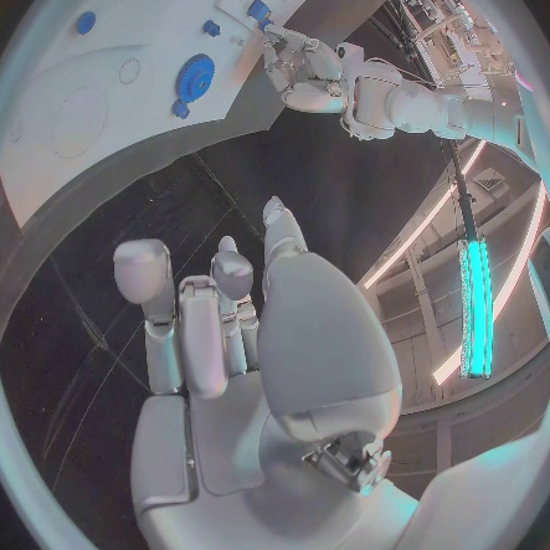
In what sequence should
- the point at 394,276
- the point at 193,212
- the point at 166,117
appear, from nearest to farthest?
the point at 166,117 → the point at 193,212 → the point at 394,276

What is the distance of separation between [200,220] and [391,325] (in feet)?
9.12

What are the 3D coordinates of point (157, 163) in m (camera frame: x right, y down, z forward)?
(-0.212, -0.159, 0.232)

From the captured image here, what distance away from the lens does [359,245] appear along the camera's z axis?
1.01 meters

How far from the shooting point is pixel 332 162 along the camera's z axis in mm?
731

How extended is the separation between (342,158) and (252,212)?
547 mm

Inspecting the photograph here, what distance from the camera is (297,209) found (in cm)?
91.4

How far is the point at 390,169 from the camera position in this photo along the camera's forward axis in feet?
2.29

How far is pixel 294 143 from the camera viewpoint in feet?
2.30

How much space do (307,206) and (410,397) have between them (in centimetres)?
226.7

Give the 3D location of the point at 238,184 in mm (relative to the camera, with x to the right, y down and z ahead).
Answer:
(-196, -393, 848)

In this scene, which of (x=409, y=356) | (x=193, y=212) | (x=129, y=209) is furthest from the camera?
(x=409, y=356)

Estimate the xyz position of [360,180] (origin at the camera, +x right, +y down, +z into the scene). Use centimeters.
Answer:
(45.2, -39.7, 76.5)

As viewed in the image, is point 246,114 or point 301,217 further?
point 301,217

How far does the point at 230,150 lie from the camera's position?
73.6cm

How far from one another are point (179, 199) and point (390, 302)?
2.98 meters

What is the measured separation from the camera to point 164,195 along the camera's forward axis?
2.096ft

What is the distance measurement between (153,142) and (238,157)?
2.136 ft

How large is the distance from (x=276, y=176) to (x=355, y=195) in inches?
17.34

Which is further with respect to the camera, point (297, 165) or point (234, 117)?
point (297, 165)

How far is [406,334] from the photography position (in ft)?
6.49

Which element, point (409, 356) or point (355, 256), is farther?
point (409, 356)

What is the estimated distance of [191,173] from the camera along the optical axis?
73.8cm
